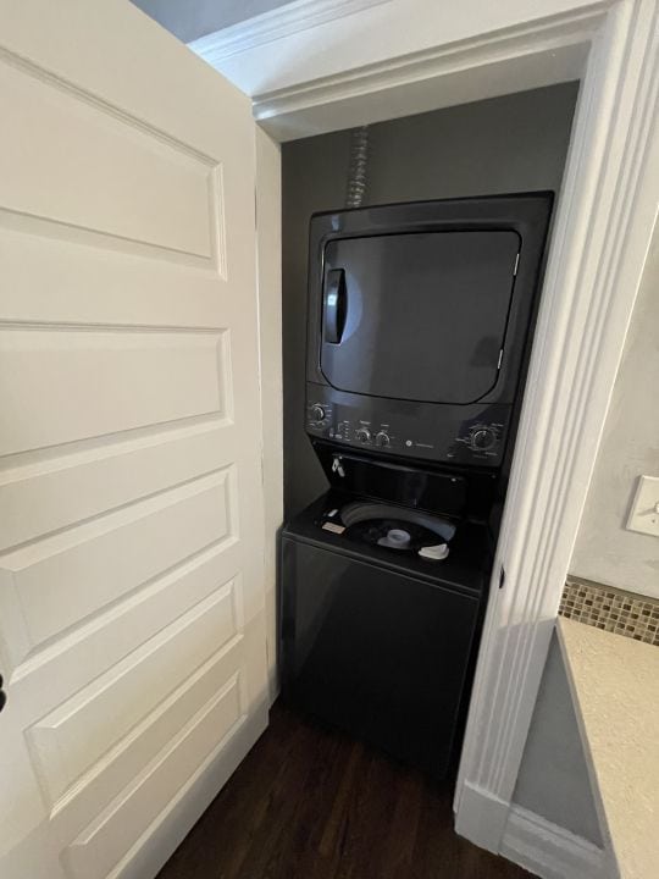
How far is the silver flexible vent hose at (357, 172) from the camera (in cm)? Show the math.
Endpoints: (363, 127), (354, 207)
True span ~ 28.2 cm
Span in pixels = sqrt((363 - 354)**2 + (207 - 127)**2) = 81 px
Focal length ~ 380 px
Distance from the camera = focal length * true span / span in pixels = 380 * 28.2 / 81 = 132.3 cm
